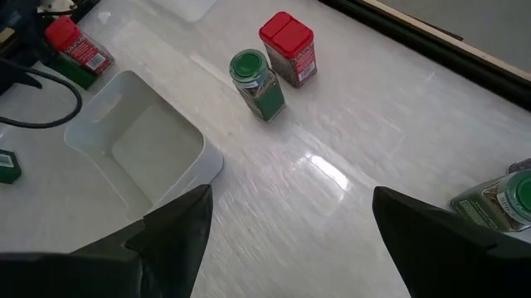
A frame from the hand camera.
Which sideways move, left or right, gets the gripper away from the green-capped jar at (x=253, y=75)?

Right

Does a 100 millimetres forward stroke of the gripper carry the fingertips past the red-capped spice tin at (x=286, y=36)?

No

do the fingertips overshoot the green-capped jar when the gripper goes 400 millimetres forward?

Yes

